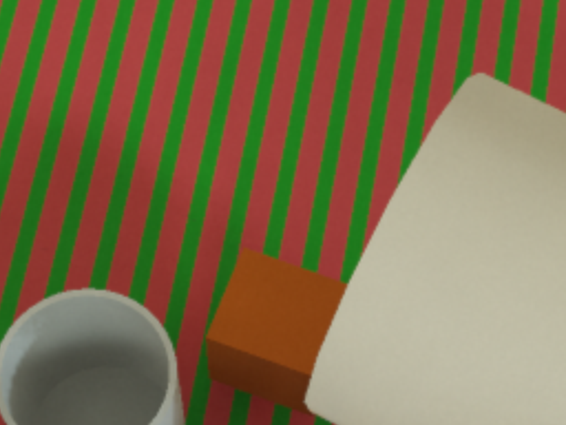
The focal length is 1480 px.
Input: What is the distance between the camera and the mug at (98, 401)? (in mm) Use a full sentence.
Output: Seen from the camera, the mug at (98, 401) lies at a depth of 702 mm.
Input: Depth estimate for the block at (270, 328), please. (in mm) Use a full sentence.
Output: The z-distance from the camera to the block at (270, 328) is 662 mm.
Input: From the camera's point of view, is the surface at (43, 32) more than 400 mm away? Return a boolean.
Output: true
Input: For this image, determine the depth of the surface at (23, 390). (in mm) Use a full sentence.
Output: The surface at (23, 390) is at a depth of 661 mm.
Input: Check: the surface at (264, 353) nearer than 2000 mm to camera? Return a boolean.
Output: true
Input: Please report the distance between the lens and the surface at (122, 337). (in mm) Use a full sentence.
Output: The surface at (122, 337) lies at roughly 668 mm from the camera.
Input: distance from camera to the surface at (124, 388)? (in mm) Use a full sentence.
Output: The surface at (124, 388) appears at a camera distance of 705 mm.
